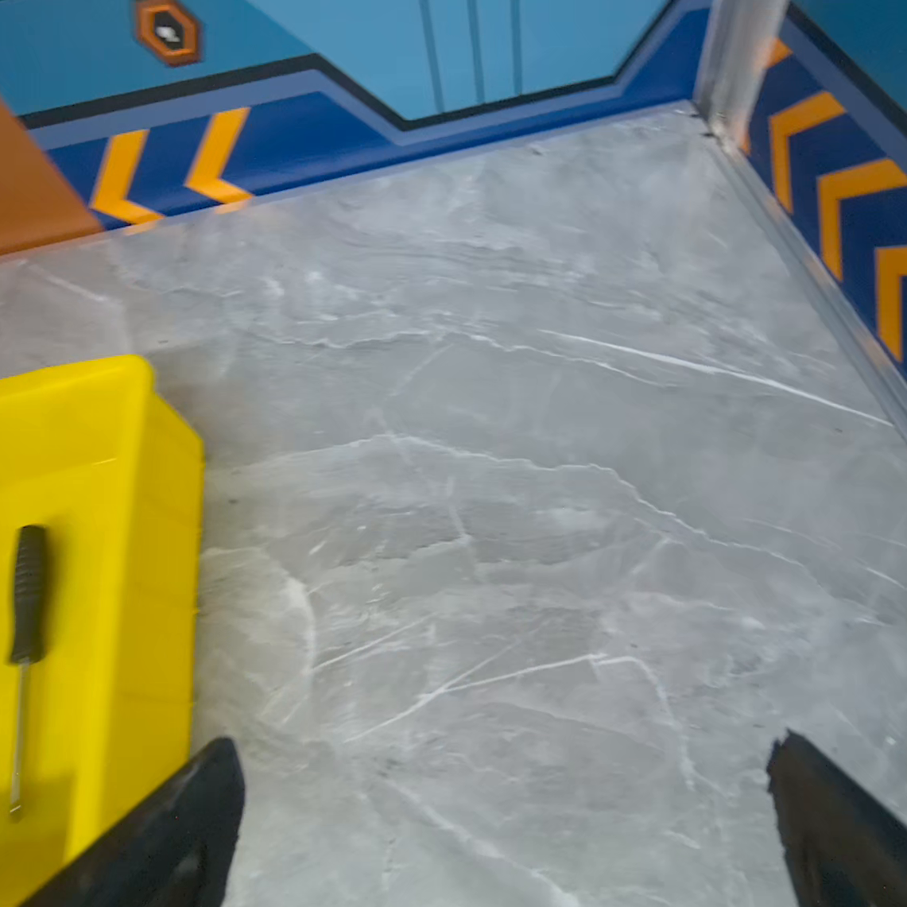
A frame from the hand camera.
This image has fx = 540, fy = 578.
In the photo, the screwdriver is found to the left of the gripper.
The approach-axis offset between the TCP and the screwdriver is 151 millimeters.
